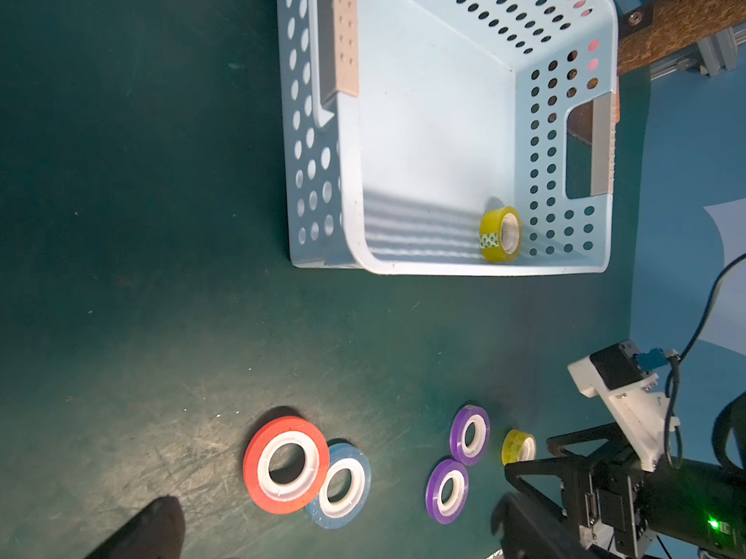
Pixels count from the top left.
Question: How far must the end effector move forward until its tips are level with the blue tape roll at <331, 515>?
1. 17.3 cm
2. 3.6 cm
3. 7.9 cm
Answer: 3.

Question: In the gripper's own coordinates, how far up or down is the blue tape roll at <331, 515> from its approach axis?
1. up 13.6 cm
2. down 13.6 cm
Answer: 2.

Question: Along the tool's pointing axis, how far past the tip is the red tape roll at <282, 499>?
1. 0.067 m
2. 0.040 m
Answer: 1.

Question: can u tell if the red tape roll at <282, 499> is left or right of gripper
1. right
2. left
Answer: 2.

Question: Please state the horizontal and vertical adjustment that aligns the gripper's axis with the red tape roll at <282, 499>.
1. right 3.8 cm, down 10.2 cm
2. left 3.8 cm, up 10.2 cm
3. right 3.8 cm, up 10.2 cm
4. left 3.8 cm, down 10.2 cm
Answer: 4.

